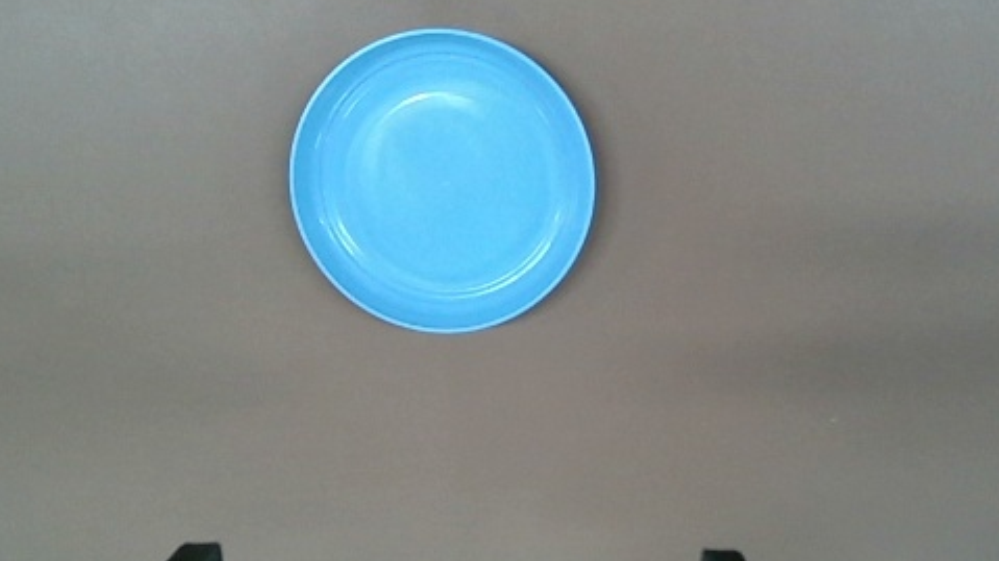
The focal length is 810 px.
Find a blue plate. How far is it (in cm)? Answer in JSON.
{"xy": [441, 157], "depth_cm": 53.8}
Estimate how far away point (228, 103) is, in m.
0.54
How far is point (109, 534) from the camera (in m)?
0.63
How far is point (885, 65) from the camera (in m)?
0.51
